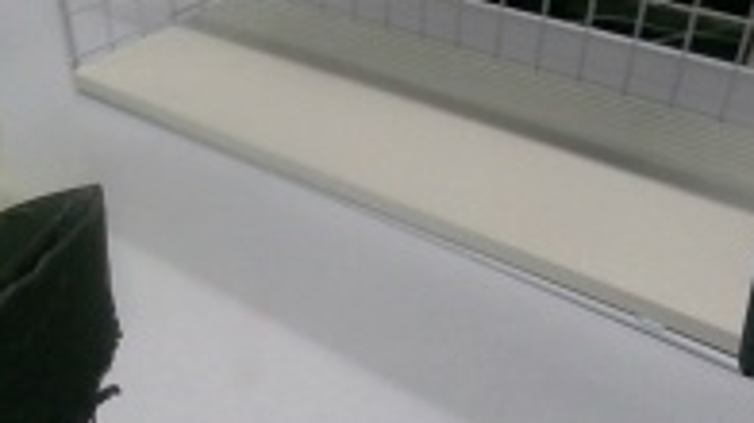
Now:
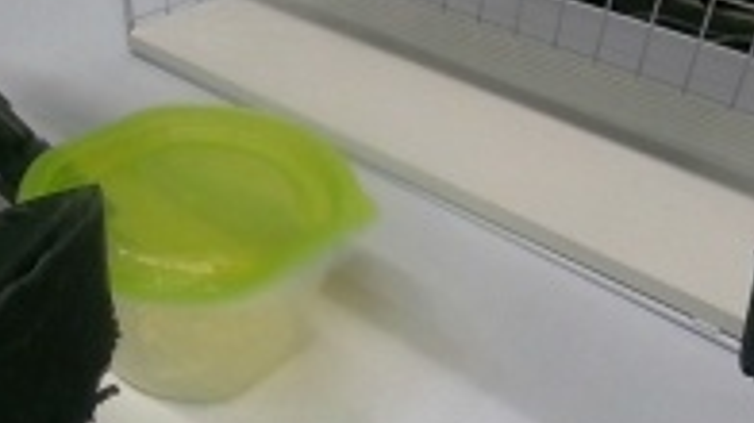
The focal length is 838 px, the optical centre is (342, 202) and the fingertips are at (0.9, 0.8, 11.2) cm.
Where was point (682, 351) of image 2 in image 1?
[637, 354]
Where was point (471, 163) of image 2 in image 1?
[419, 180]
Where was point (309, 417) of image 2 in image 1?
out of view
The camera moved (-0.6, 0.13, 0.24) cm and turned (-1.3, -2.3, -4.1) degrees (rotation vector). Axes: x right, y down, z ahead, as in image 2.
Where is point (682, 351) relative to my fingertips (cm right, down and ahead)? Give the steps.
Same point in image 1: (637, 354)
Lens distortion: small
With the camera's turn undone = (637, 354) rotated by (1.3, 2.3, 4.1) degrees = (663, 359)
Parallax in x = 663 - 682 = -19 px
Pixels from centre = 663 - 342 = 321 px
Depth = (focal length * move right - pixels from centre * move ahead) / parallax = (838 * (-0.6) - 321 * 0.24) / (-19) = (-502.8 - 77.04) / (-19) = -579.84 / (-19) = 30.5 cm
Right of the camera = (x - centre x) * depth / focal length = (682 - 342) * 30.5 / 838 = 12.4 cm
Down from the camera = (y - centre y) * depth / focal length = (351 - 202) * 30.5 / 838 = 5.4 cm
From the fingertips = (right, down, depth) - fingertips = (12.4, 5.4, 30.5) - (0.9, 0.8, 11.2) = (11.5, 4.6, 19.3) cm
Is that point where the fingertips would close? no
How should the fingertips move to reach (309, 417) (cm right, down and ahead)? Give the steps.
Same point in image 1: out of view, so can't triangulate
Depth by eye: about 27.2 cm
Right of the camera = (x - centre x) * depth / focal length = (309 - 342) * 27.2 / 838 = -1.1 cm
Down from the camera = (y - centre y) * depth / focal length = (417 - 202) * 27.2 / 838 = 7.0 cm
From the fingertips = (right, down, depth) - fingertips = (-1.1, 7.0, 27.2) - (0.9, 0.8, 11.2) = (-2.0, 6.2, 16.0) cm
Is that point where the fingertips would close? no
